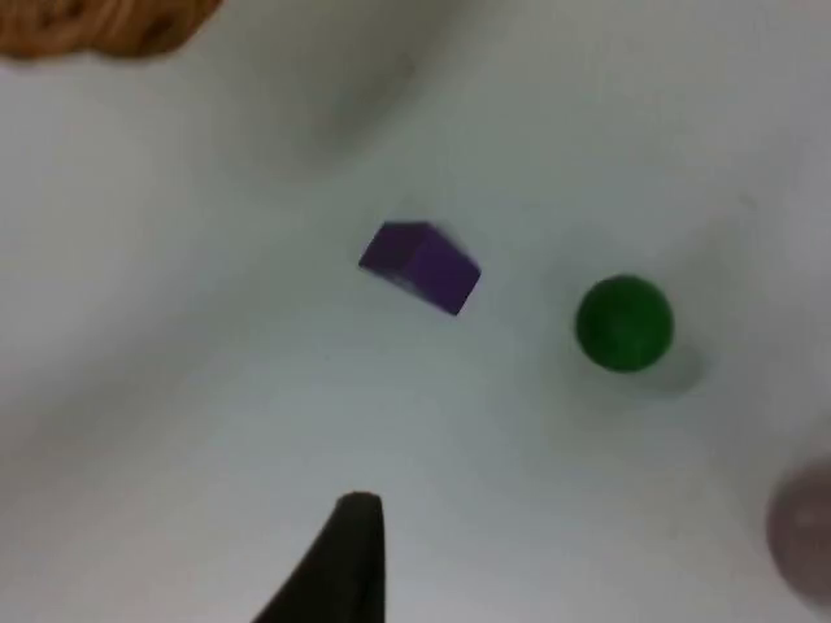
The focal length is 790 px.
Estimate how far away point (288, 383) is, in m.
0.384
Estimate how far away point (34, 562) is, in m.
0.361
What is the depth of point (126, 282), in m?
0.403
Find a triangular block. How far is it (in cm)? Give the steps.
Position in the image: (418, 266)
Endpoints: (375, 234), (474, 287)
Size in pixels = sqrt((474 - 375)^2 + (287 - 234)^2) = 112 px
Actual size: about 5.7 cm
Depth = focal length * actual size / size in pixels = 790 * 5.7 / 112 = 40.2 cm
